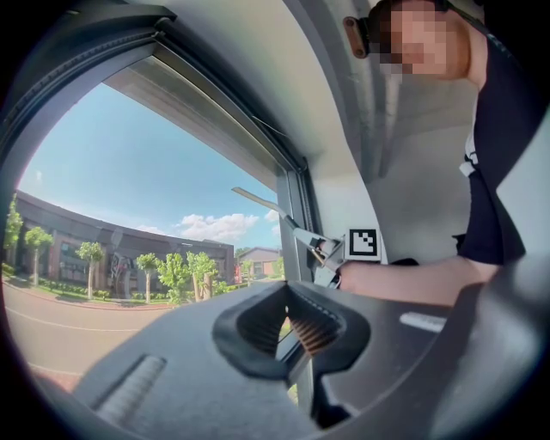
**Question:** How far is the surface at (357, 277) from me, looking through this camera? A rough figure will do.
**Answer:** It's 22 centimetres away.

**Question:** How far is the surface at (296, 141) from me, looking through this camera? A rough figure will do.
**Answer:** It's 60 centimetres away.

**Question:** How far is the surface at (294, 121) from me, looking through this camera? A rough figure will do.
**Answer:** It's 50 centimetres away.

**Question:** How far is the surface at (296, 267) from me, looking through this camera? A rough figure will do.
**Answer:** It's 56 centimetres away.

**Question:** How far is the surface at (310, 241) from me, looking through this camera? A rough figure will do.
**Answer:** It's 28 centimetres away.

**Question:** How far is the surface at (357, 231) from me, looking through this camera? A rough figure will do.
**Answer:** It's 24 centimetres away.

